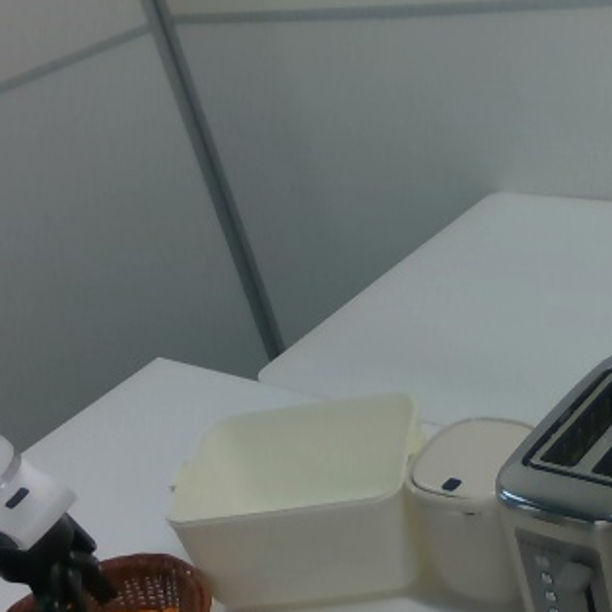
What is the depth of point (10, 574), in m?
1.046
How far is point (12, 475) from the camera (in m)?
1.010
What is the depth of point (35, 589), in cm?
105.8
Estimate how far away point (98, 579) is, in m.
1.168
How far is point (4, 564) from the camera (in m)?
1.037
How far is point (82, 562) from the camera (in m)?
1.124
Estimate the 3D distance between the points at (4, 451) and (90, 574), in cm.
19.9
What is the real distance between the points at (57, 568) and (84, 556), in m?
0.053
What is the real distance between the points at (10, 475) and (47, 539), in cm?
7.3
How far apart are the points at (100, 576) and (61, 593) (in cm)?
9.8
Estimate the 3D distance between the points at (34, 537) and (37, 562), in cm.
7.3
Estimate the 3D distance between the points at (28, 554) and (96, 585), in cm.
14.4
